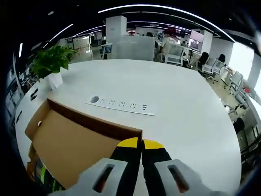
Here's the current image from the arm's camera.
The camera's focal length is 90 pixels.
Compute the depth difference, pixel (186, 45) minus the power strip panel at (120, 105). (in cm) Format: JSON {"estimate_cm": 192.5}
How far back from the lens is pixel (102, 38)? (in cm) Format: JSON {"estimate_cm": 388.7}
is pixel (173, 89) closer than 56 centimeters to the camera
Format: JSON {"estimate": true}
